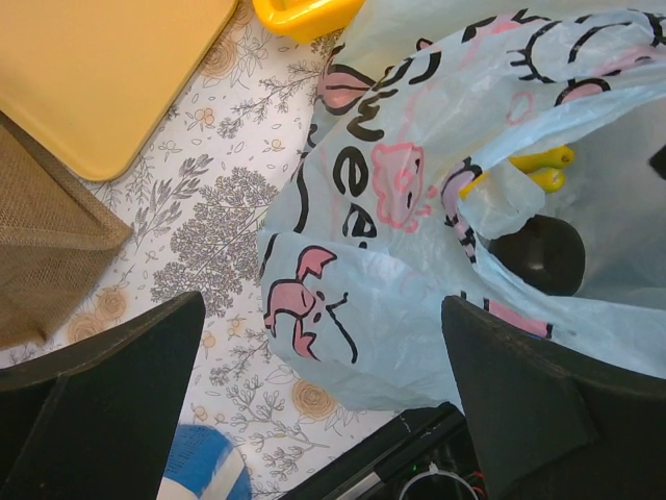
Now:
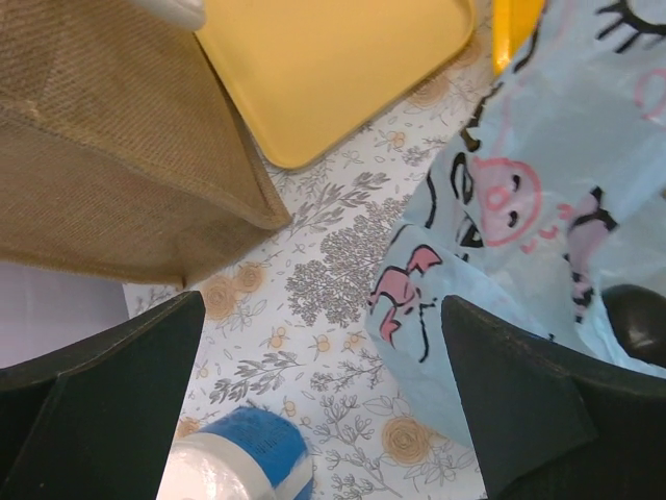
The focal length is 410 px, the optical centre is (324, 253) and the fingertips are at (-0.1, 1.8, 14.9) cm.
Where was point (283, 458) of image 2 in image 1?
[203, 464]
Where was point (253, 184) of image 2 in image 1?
[73, 208]
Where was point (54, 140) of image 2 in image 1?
out of view
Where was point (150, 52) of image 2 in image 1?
out of view
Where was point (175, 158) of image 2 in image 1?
out of view
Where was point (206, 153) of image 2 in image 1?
out of view
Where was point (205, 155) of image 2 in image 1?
out of view
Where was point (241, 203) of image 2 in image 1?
[61, 233]
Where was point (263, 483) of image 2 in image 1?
[186, 498]
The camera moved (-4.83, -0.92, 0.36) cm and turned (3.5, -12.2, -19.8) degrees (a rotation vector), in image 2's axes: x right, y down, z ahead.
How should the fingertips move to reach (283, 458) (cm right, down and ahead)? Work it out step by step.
Same point in image 1: (203, 464)
Lens distortion: small
Corrected for the turn = (203, 464) rotated by (-3.5, 12.2, 19.8) degrees = (224, 445)
Shift in x = 224 − 283 = -59 px
Pixels from centre = 224 − 324 = -100 px
Depth = (focal length × move right − pixels from centre × move ahead) / shift = (410 × (-4.83) − (-100) × 0.36) / (-59) = (-1980.3 − (-36)) / (-59) = -1944.3 / (-59) = 33.0 cm
Right of the camera ≈ -3.3 cm
Down from the camera ≈ 16.7 cm
Offset = (right, down, depth) − fingertips = (-3.3, 16.7, 33.0) − (-0.1, 1.8, 14.9) = (-3.2, 14.9, 18.1) cm
Between the fingers? no
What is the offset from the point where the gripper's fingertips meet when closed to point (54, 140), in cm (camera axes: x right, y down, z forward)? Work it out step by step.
Same point in image 1: out of view, so can't triangulate
Depth by eye ≈ 19.6 cm
Right of the camera ≈ -13.1 cm
Down from the camera ≈ -5.5 cm
Offset = (right, down, depth) − fingertips = (-13.1, -5.5, 19.6) − (-0.1, 1.8, 14.9) = (-13.0, -7.3, 4.7) cm
Between the fingers? no
